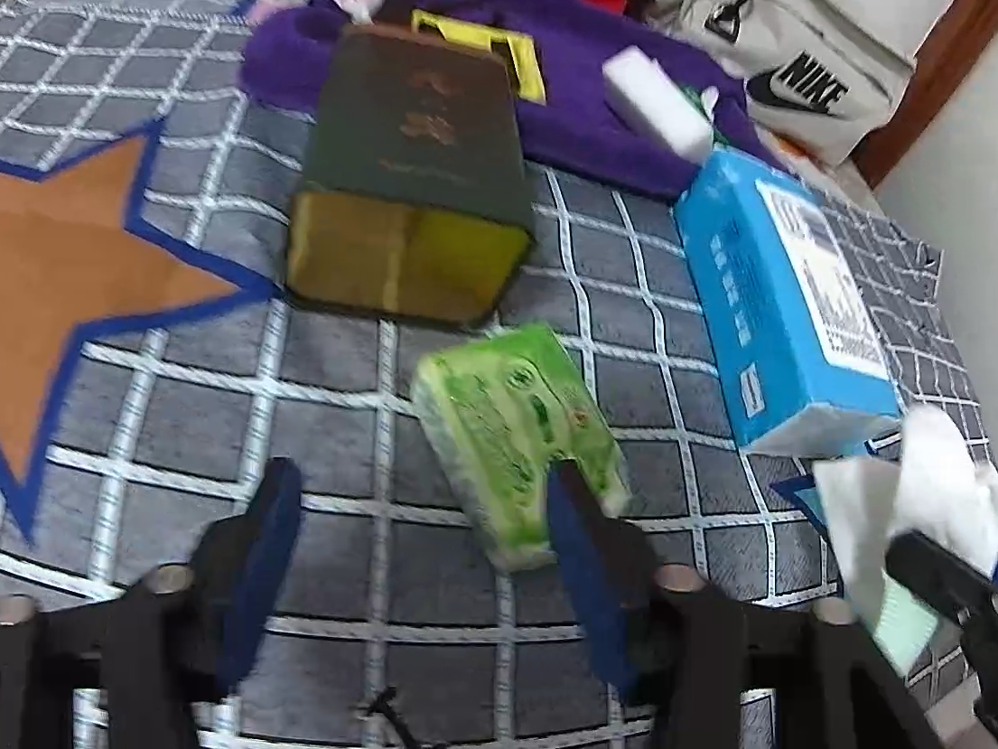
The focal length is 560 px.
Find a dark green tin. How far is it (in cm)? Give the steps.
Position in the image: (415, 182)
Edge pixels: (305, 156), (533, 203)
Span in pixels = sqrt((533 - 305)**2 + (203 - 156)**2) = 233 px
Physical span ~ 7.6 cm
Depth = focal length * physical span / span in pixels = 560 * 7.6 / 233 = 18.3 cm
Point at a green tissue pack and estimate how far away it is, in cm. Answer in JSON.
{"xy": [519, 435], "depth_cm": 17.2}
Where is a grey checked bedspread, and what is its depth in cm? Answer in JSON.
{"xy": [144, 408], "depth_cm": 16.7}
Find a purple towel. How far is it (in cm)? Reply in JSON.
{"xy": [596, 137], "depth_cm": 27.3}
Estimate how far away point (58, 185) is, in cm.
20.3
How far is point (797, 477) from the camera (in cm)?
22.8
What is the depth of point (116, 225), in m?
0.201
